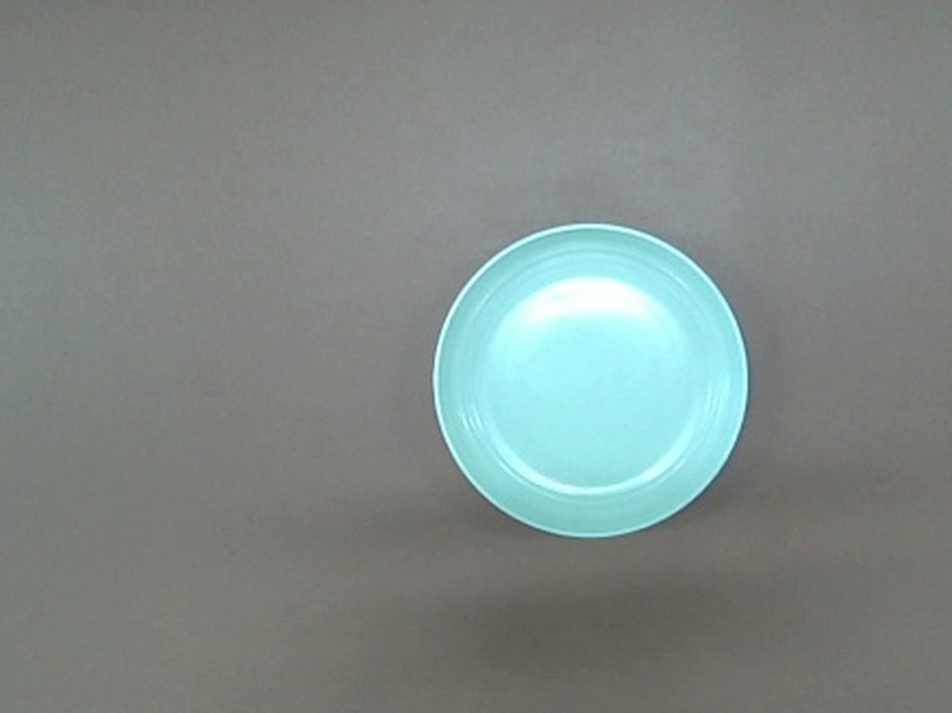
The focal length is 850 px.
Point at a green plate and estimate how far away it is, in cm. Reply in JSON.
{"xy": [592, 366], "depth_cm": 54.9}
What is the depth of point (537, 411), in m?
0.56
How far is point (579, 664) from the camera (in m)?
0.58
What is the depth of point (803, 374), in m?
0.55
